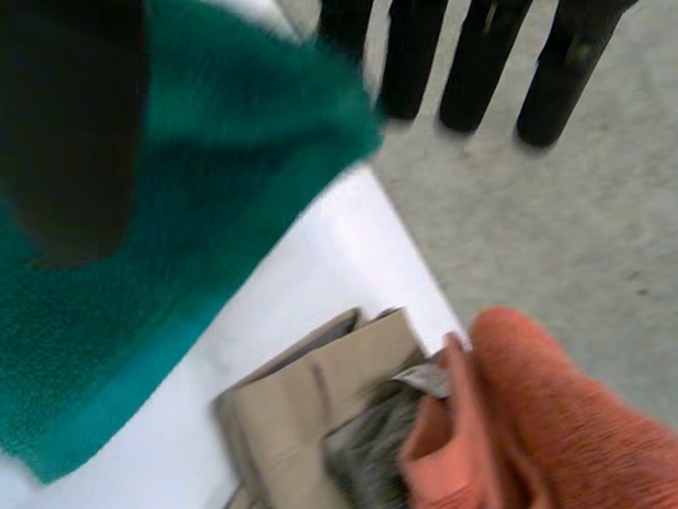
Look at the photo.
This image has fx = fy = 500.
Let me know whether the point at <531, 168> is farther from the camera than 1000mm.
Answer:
no
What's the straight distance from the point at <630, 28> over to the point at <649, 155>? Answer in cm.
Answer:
Best guess: 12.9cm.
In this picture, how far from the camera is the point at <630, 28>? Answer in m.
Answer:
0.479m or so.
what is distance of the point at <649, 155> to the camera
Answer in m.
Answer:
The depth is 0.514m.
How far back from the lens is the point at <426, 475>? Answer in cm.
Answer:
Looks like 18.1cm.
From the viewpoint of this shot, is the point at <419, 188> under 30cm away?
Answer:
no
